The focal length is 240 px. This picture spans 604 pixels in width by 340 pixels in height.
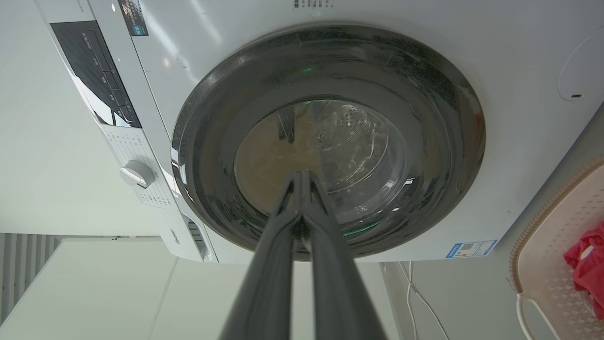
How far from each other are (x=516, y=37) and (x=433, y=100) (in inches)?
5.56

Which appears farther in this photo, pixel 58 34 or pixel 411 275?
pixel 411 275

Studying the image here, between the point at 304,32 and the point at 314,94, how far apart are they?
7.2 centimetres

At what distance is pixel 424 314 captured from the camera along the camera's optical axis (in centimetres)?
103.2

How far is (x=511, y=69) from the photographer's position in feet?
1.095

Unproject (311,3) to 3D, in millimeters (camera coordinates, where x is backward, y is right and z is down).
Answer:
(-276, 10, -193)

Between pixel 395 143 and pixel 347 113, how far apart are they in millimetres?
92

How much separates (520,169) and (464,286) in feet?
1.668

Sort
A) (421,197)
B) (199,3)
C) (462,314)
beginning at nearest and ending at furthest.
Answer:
1. (199,3)
2. (421,197)
3. (462,314)

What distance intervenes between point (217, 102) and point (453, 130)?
0.332 m

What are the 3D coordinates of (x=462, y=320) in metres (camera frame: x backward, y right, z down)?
(-0.790, 0.525, 0.493)

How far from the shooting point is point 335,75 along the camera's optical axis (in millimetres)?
292

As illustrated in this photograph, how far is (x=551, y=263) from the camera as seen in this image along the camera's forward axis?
414 millimetres

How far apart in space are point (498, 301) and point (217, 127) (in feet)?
2.673

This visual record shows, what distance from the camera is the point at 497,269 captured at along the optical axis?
639 millimetres

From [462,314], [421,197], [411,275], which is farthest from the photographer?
[411,275]

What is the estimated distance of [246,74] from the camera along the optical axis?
0.291 metres

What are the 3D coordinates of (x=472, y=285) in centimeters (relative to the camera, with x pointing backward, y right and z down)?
(-73.8, 51.8, 35.1)

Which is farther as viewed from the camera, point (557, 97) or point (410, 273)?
point (410, 273)

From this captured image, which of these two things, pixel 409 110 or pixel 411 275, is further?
pixel 411 275

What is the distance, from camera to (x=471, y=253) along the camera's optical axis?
61.3 cm

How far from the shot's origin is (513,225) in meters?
0.570

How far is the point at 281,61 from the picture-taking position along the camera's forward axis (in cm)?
27.8
